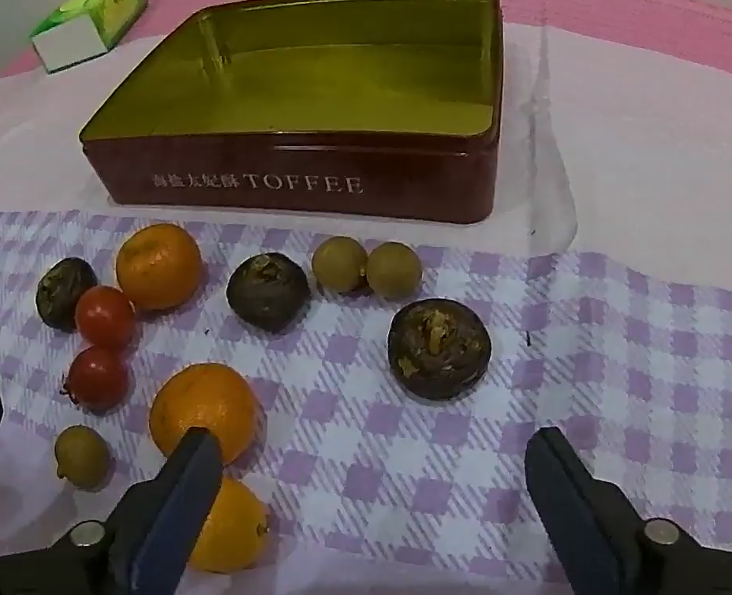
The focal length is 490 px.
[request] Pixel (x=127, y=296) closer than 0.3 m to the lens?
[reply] Yes.
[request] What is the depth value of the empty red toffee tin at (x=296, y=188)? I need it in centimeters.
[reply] It's about 23.2 cm away.
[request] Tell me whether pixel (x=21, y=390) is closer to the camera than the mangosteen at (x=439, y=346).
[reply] No.
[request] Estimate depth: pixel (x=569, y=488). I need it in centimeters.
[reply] Looks like 8.4 cm.
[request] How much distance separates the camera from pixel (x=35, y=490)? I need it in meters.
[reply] The camera is 0.176 m from pixel (x=35, y=490).
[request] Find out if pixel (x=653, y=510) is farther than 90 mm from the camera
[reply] Yes.
